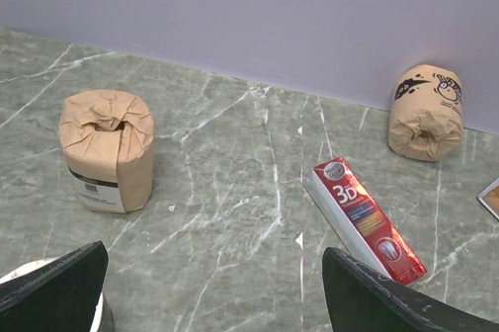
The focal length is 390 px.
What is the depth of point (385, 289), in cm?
9.9
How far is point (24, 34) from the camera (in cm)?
61.5
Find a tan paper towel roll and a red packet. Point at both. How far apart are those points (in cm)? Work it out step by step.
Tan paper towel roll: pixel (425, 117), depth ≈ 55.9 cm
Red packet: pixel (373, 240), depth ≈ 49.8 cm
Difference across the image ≈ 20.1 cm
Depth difference = 55.9 - 49.8 = 6.1 cm
Straight-line distance = sqrt(difference across the image^2 + depth difference^2) = sqrt(20.1^2 + 6.1^2) = 21.0 cm
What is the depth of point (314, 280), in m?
0.50
